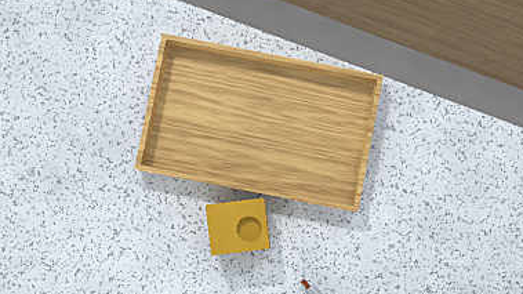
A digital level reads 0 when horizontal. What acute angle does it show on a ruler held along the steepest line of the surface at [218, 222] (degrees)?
About 0°
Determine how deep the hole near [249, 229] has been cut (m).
About 0.008 meters
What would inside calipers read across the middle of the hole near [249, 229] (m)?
About 0.027 meters
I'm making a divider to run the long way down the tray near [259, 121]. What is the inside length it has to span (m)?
About 0.237 meters
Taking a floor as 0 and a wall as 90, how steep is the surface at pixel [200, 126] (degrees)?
About 0°
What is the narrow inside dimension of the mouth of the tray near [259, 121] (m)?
About 0.141 meters
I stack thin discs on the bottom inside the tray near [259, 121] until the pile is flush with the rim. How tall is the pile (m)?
About 0.023 meters
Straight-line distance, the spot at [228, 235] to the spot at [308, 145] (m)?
About 0.139 meters
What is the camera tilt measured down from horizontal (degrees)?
About 84°
